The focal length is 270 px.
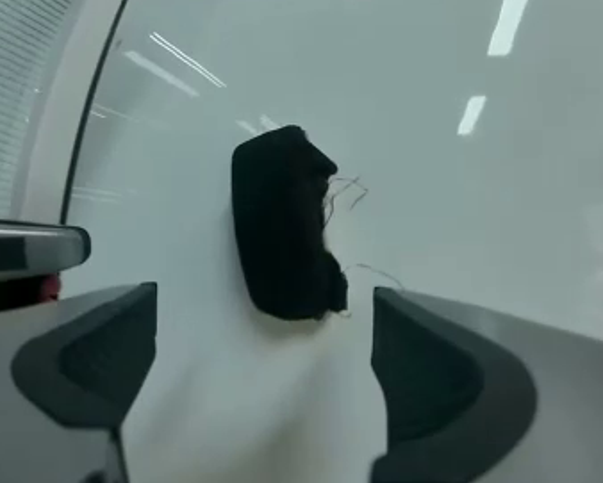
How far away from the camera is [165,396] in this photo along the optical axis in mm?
252

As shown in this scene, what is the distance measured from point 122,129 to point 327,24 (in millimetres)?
281

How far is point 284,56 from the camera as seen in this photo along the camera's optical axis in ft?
0.632

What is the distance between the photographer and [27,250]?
113 mm

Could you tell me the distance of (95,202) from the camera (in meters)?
0.297

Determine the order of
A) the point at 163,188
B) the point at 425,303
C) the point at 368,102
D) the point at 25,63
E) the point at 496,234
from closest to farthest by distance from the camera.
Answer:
the point at 425,303 → the point at 496,234 → the point at 368,102 → the point at 163,188 → the point at 25,63

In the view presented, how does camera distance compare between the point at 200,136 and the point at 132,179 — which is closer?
the point at 200,136

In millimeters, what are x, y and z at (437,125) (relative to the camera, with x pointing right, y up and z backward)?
(92, 70, -158)

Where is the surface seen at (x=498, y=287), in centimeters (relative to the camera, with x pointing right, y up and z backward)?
(11.7, -3.4, -15.2)

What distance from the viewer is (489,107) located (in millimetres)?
145

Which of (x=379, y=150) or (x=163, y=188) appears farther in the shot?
(x=163, y=188)

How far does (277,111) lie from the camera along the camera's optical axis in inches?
7.78

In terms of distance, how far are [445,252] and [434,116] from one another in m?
0.086

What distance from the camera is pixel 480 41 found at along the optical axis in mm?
140

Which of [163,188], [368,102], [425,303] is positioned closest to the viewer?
[425,303]

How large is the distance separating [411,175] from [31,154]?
2.727ft

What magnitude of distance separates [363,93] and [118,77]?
0.360 m

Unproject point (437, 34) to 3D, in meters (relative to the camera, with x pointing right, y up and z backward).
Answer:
(0.107, 0.141, -0.150)

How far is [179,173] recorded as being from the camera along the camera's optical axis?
0.237 m

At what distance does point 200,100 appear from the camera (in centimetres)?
22.7

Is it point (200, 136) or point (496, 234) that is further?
point (200, 136)

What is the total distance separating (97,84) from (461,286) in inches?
20.99

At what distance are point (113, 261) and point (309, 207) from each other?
25.4cm
